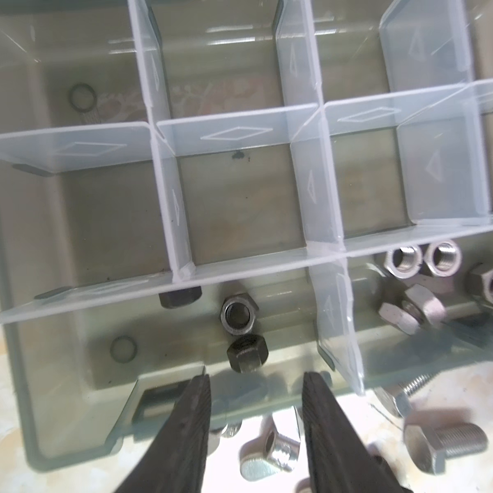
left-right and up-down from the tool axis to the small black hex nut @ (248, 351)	left by 2 mm and down by 34 mm
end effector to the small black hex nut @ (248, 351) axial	48 mm
